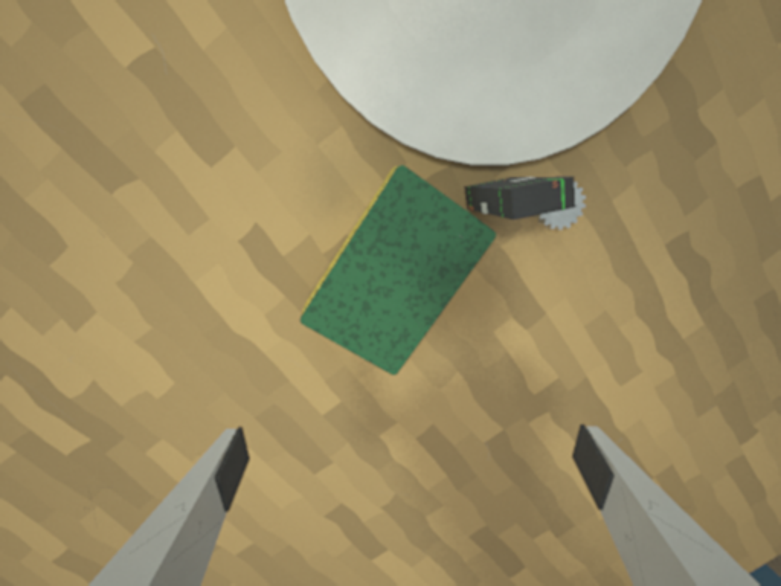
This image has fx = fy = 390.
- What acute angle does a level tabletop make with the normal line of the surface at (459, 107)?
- About 79°.
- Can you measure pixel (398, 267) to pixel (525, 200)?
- About 85 millimetres.
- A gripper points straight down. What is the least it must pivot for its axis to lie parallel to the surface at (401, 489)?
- About 90°.
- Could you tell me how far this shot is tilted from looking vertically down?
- About 17°.
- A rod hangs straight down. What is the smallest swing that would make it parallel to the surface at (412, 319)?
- About 90°.
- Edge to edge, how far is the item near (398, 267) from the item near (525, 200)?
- About 4 millimetres.
